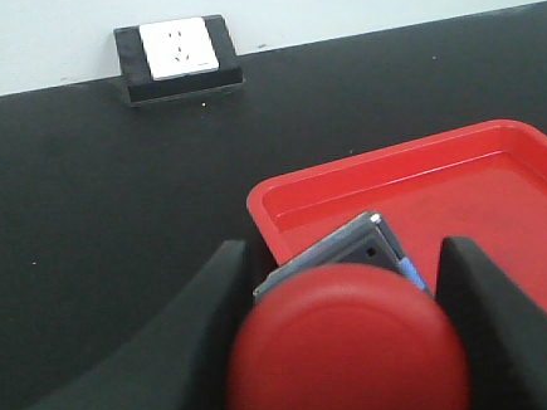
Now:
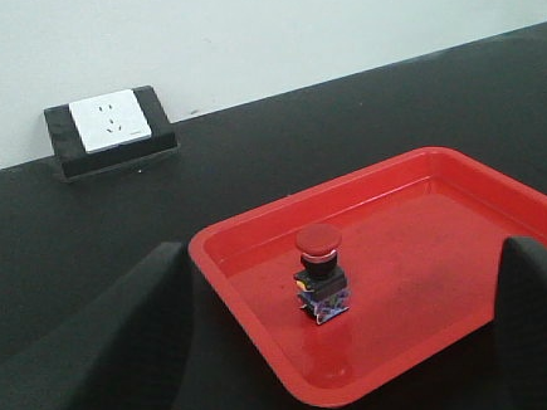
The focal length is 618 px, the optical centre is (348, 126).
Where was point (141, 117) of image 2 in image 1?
[209, 48]
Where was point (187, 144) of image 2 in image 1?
[253, 80]
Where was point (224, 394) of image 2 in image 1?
hidden
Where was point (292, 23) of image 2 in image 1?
out of view
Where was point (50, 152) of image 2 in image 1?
[117, 72]
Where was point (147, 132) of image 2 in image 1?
[214, 65]
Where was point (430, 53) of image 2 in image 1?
[515, 7]
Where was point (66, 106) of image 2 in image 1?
[135, 28]
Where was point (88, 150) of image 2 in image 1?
[155, 76]
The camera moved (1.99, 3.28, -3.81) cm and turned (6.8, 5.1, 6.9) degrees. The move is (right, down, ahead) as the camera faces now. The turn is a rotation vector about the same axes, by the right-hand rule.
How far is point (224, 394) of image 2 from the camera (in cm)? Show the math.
In image 1: hidden, so can't triangulate
Depth by eye ≈ 45.9 cm
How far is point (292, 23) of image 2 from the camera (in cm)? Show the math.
In image 1: out of view, so can't triangulate
Depth by eye ≈ 101.1 cm
